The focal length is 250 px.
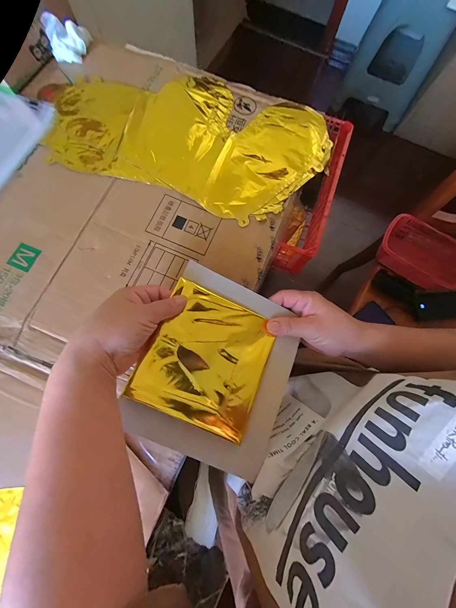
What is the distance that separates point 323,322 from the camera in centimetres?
28.6

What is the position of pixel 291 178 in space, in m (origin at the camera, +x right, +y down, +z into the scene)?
(0.097, -0.191, 0.381)

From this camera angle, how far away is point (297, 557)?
0.539ft

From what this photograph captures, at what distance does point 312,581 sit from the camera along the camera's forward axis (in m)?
0.150

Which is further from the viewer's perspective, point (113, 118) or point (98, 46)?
point (98, 46)

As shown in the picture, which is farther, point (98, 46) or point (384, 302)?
point (384, 302)

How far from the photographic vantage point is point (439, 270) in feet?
2.649

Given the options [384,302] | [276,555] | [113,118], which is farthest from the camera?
[384,302]

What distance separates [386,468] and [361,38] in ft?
7.104

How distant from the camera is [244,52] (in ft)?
4.932

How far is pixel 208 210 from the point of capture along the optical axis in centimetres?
36.1

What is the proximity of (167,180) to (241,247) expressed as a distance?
148 mm

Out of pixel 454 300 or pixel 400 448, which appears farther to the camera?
pixel 454 300

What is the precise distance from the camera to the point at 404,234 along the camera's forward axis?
30.11 inches

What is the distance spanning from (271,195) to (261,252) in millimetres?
90

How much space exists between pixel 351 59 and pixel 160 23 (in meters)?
1.212

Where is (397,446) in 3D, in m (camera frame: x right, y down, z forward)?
(0.125, 0.105, 0.185)

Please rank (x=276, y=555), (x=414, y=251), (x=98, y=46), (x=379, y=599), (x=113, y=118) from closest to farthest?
(x=379, y=599) < (x=276, y=555) < (x=113, y=118) < (x=98, y=46) < (x=414, y=251)

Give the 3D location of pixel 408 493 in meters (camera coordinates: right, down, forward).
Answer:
(0.120, 0.125, 0.167)

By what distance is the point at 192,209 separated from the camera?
36.0 centimetres

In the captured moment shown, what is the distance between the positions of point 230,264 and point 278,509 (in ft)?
0.877

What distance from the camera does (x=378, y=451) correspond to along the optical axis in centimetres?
19.0

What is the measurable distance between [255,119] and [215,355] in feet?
1.229
